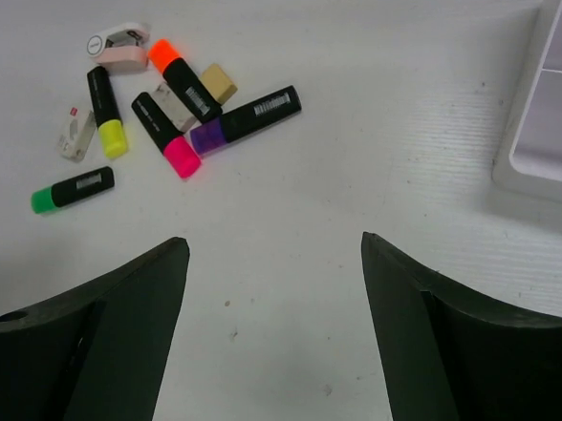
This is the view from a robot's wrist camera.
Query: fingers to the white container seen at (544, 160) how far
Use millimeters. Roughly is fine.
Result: 216
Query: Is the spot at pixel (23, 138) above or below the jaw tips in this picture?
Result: above
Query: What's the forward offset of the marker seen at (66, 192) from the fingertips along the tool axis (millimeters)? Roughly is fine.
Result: 176
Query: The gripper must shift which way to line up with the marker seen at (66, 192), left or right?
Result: left
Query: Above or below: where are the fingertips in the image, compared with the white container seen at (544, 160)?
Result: below
